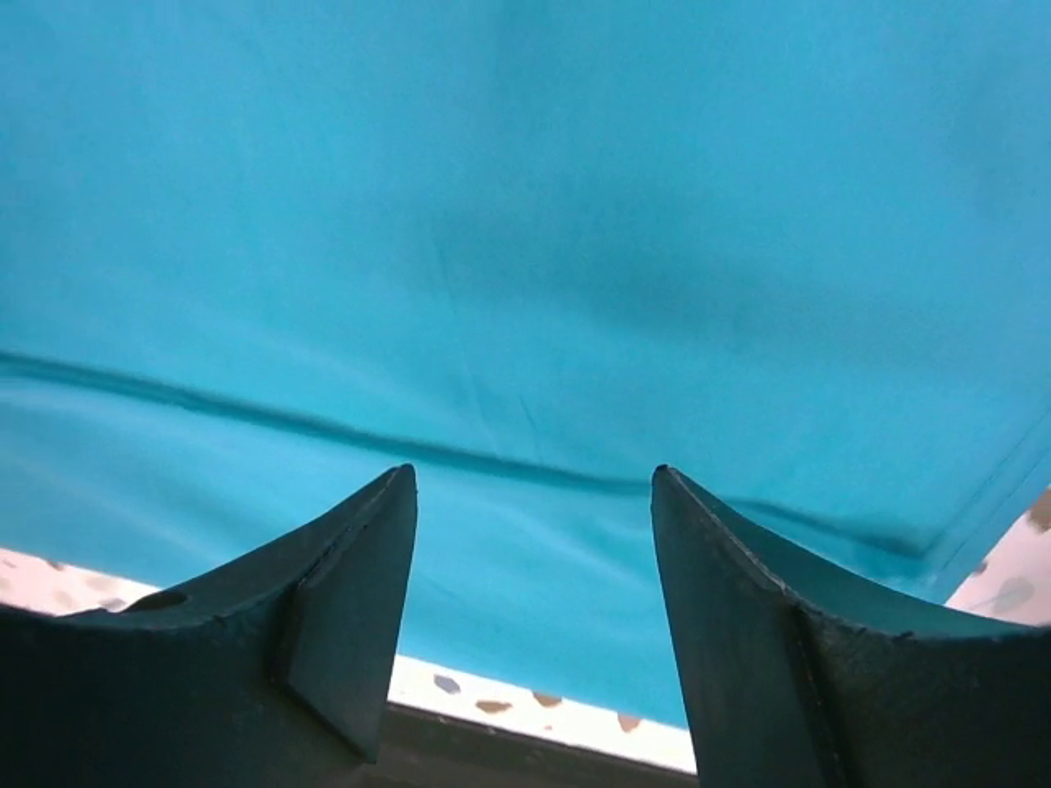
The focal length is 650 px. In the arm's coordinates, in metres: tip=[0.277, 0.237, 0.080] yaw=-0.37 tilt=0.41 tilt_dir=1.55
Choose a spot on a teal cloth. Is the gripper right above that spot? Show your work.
Teal cloth: at (537, 250)
Going straight down, the gripper lands at: (568, 355)
Gap right in the image ≈ -0.010 m
Gap up in the image ≈ 0.035 m
Image right, in the arm's axes = (cos(yaw), sin(yaw)) = (cos(-0.37), sin(-0.37)) = (0.932, -0.362)
Image up, in the arm's axes = (-sin(yaw), cos(yaw)) = (0.362, 0.932)
Move = gap right · image right + gap up · image up = -0.010 · (0.932, -0.362) + 0.035 · (0.362, 0.932) = (0.003, 0.036) m
Goal = tip + move = (0.277, 0.237) + (0.003, 0.036) = (0.280, 0.273) m
Distance to move = √(0.003² + 0.036²) = 0.036 m
Lined up (within 0.02 m)? 0.036 ≥ 0.02, so no
